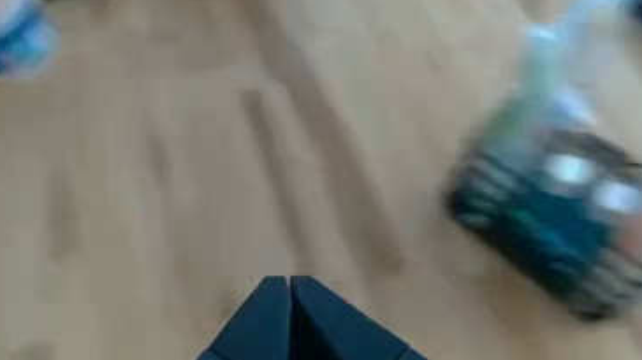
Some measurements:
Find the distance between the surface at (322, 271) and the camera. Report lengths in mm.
approx. 484 mm
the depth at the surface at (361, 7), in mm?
approx. 638 mm
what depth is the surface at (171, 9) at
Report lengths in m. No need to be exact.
approx. 0.64 m
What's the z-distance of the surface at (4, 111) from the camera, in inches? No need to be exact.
approx. 22 in
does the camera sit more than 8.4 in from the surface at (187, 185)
yep
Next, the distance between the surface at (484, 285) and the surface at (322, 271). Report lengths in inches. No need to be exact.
approx. 5 in
